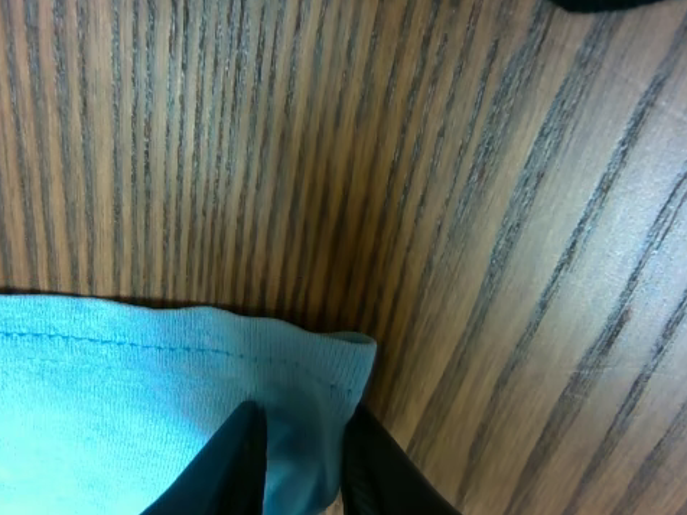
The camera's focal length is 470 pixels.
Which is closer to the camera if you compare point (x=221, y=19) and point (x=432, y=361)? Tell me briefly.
Going with point (x=221, y=19).
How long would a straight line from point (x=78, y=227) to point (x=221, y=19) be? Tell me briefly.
Somewhere around 46 millimeters.
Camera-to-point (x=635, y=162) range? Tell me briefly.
About 72 millimeters from the camera.
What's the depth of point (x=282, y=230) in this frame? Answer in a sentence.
I'd say 80 millimeters.
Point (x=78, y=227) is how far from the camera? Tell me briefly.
83 millimeters, roughly.
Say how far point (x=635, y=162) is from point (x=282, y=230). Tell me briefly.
approx 55 millimeters
